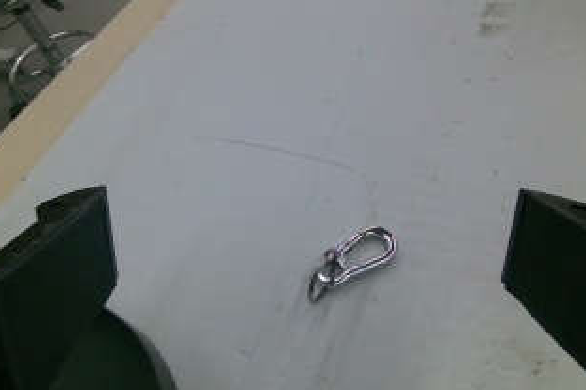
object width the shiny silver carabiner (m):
0.019
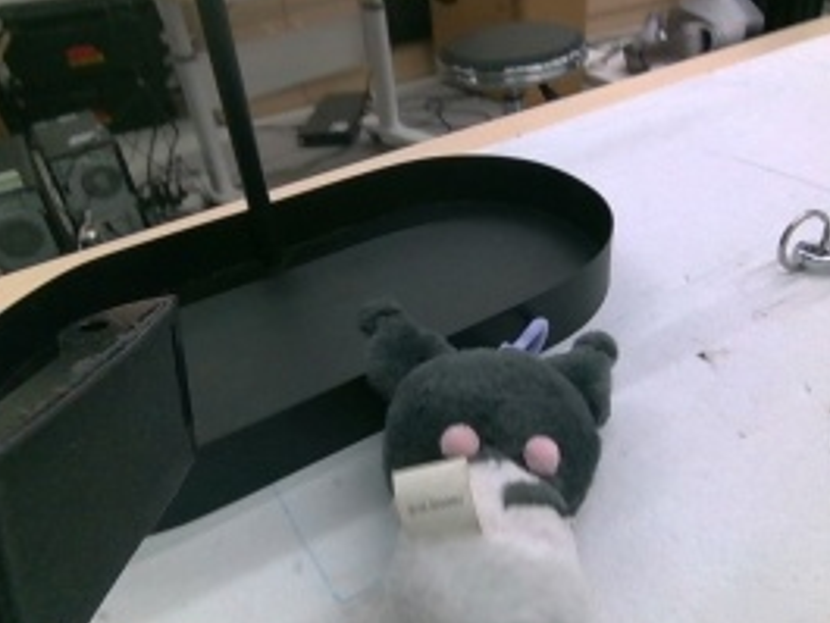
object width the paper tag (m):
0.016
